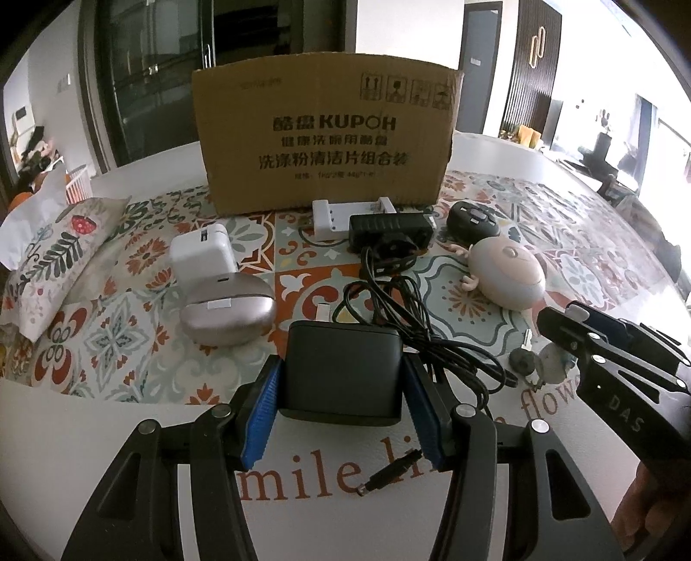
camera range to point 380,185 (cm): 23.6
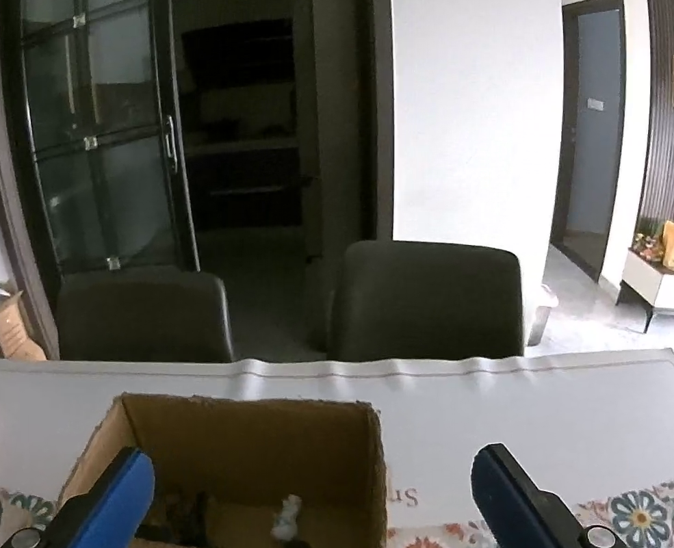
camera range to point 618,261 (cm): 239.3
